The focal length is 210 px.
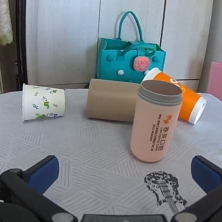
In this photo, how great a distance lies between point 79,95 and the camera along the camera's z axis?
0.500m

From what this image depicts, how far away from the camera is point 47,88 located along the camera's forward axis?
38.3 centimetres

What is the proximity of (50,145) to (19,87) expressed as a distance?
0.939m

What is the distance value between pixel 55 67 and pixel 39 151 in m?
0.752

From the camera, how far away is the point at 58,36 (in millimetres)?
924

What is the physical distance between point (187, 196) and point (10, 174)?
234 millimetres

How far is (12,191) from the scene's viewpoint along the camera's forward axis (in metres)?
0.076

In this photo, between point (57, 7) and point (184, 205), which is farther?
point (57, 7)

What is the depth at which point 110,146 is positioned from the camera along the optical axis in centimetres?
33.9

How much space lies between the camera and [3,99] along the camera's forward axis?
1.469ft

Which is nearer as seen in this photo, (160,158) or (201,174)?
(201,174)

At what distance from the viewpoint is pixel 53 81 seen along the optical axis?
40.30 inches

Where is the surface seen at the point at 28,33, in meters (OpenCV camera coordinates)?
(-0.385, -0.355, 0.875)

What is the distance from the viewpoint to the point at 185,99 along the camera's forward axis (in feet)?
1.337

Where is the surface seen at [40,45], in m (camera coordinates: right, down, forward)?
(-0.336, -0.305, 0.919)

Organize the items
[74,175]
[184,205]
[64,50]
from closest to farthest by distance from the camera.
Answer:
[184,205] < [74,175] < [64,50]

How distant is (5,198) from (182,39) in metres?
1.216
